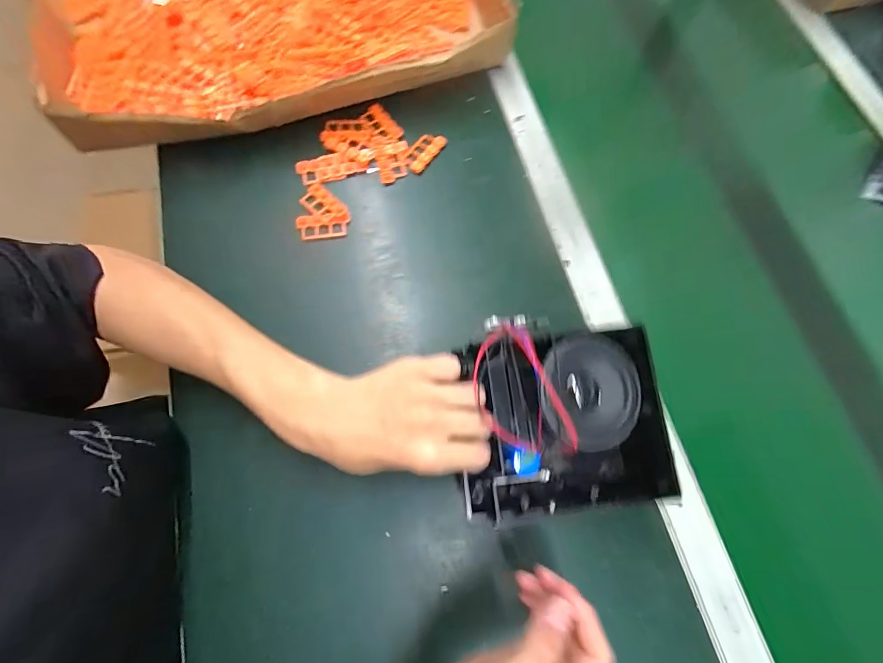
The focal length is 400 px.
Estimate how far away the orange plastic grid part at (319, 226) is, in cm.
41.9
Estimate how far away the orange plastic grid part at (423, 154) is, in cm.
45.1
